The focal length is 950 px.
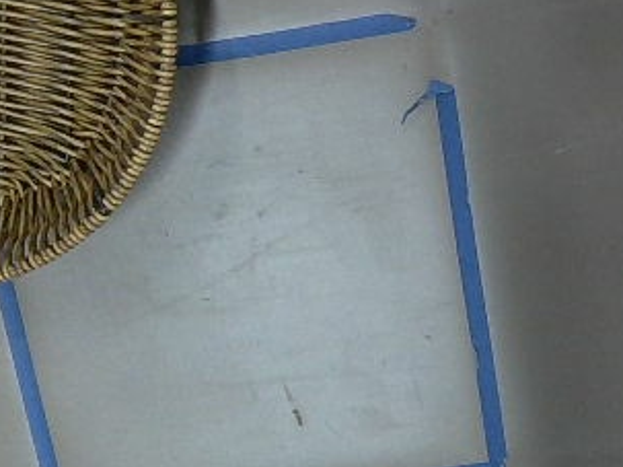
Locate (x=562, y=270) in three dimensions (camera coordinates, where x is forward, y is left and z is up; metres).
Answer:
(0.467, -0.125, -0.019)

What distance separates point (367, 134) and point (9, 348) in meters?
0.22

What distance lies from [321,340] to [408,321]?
4.5 centimetres

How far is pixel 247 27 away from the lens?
46.1cm

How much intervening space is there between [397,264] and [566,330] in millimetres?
92

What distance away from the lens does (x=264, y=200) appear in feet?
1.57

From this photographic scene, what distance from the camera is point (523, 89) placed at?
0.45m

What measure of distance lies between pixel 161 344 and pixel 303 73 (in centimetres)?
15.8

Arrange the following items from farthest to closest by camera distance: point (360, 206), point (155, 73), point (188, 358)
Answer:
point (188, 358), point (360, 206), point (155, 73)

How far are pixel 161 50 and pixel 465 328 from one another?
0.656 feet

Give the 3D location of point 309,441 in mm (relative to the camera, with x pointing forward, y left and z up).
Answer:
(506, 1, -109)

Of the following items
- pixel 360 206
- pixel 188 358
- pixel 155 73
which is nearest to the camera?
pixel 155 73

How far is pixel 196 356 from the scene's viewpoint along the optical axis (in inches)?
19.81

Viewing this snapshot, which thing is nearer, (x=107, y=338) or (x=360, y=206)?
(x=360, y=206)

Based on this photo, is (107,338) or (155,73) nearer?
(155,73)

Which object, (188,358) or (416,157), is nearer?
(416,157)

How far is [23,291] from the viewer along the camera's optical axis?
507 mm

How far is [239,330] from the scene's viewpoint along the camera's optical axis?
497 mm

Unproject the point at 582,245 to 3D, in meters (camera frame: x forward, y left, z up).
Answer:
(0.462, -0.135, -0.006)

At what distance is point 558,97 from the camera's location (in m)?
0.45

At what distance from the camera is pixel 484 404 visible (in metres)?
0.49

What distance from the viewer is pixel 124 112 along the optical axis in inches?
18.23

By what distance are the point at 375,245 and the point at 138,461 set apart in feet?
0.57
